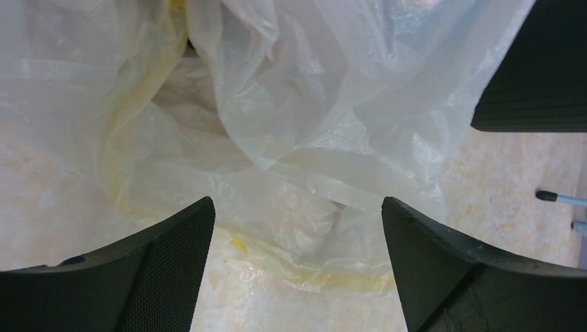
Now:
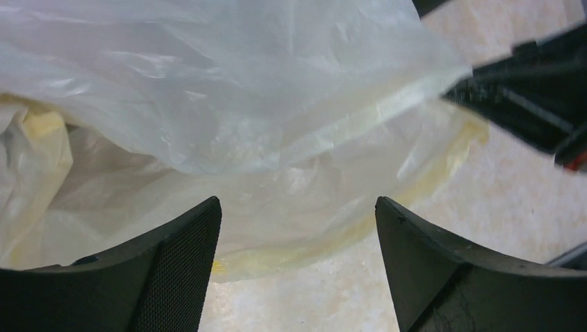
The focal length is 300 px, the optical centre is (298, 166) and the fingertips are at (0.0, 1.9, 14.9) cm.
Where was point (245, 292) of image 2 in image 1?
[262, 295]
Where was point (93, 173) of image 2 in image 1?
[191, 99]
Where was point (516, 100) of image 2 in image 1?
out of view
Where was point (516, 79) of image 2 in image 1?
out of view
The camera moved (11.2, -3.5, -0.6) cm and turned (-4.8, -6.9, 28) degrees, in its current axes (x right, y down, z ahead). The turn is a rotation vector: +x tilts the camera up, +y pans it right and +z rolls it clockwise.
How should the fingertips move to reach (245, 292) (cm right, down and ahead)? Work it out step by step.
Match in image 1: (262, 295)
Lens distortion: small
Without the rotation = (262, 295) rotated by (4.8, 6.9, -28) degrees = (354, 261)
Parallax in x = 354 - 245 = 109 px
Pixels from centre = 354 - 298 = 56 px
Depth = (focal length · move right - pixels from centre · move ahead) / parallax = (300 · 11.2 - 56 · (-0.6)) / 109 = (3360 - (-33.6)) / 109 = 3393.6 / 109 = 31.1 cm
Right of the camera ≈ -5.5 cm
Down from the camera ≈ 13.3 cm
From the fingertips = (right, down, depth) - fingertips = (-5.5, 13.3, 31.1) - (0.0, 1.9, 14.9) = (-5.5, 11.4, 16.2) cm
Is that point where the fingertips would close? no
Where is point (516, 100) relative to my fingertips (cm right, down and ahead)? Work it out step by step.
Match in image 1: out of view, so can't triangulate
Depth ≈ 18.5 cm
Right of the camera ≈ 13.7 cm
Down from the camera ≈ -4.1 cm
From the fingertips = (right, down, depth) - fingertips = (13.7, -4.1, 18.5) - (0.0, 1.9, 14.9) = (13.7, -6.0, 3.6) cm
Is that point where the fingertips would close? no
